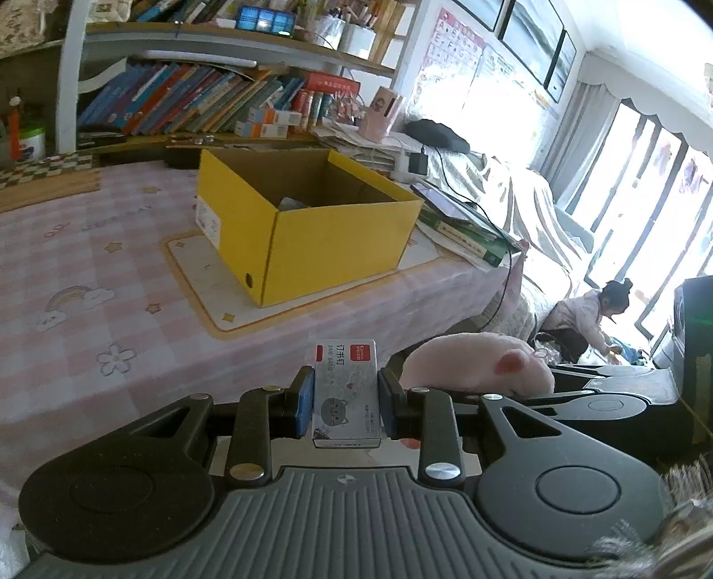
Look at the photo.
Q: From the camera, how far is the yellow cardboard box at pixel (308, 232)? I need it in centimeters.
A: approximately 33.1 cm
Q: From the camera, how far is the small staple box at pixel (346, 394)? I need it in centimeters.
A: approximately 12.4 cm
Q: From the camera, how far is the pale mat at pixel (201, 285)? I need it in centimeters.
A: approximately 36.1 cm
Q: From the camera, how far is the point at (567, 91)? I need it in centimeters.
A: approximately 242.8 cm
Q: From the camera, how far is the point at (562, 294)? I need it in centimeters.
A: approximately 174.9 cm
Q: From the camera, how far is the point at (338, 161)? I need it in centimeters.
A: approximately 53.8 cm
